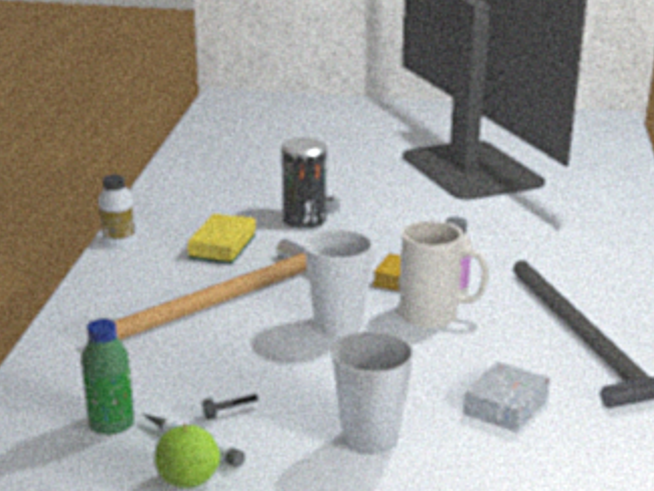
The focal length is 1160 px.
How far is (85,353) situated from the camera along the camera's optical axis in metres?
1.200

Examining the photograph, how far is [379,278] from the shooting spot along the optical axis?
1.530 meters

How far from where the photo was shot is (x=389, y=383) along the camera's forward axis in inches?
45.10

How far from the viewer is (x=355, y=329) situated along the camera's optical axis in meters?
1.419

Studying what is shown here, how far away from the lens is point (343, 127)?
2104mm

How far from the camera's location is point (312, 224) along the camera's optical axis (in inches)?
66.77

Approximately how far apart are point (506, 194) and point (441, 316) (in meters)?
0.450

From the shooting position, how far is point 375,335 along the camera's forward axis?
1.210 meters

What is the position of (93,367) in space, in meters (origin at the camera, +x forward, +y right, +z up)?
(1.193, -0.239, -0.125)

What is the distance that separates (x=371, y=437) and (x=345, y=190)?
2.363ft

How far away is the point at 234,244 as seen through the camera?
1.593 metres

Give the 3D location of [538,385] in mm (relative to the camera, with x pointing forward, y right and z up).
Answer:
(1261, 234, -155)

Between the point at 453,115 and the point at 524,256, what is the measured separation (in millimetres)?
350

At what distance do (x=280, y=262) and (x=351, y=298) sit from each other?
0.185 m

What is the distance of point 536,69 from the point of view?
1687 mm

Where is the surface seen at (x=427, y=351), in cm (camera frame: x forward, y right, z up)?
(138.7, 12.1, -12.8)
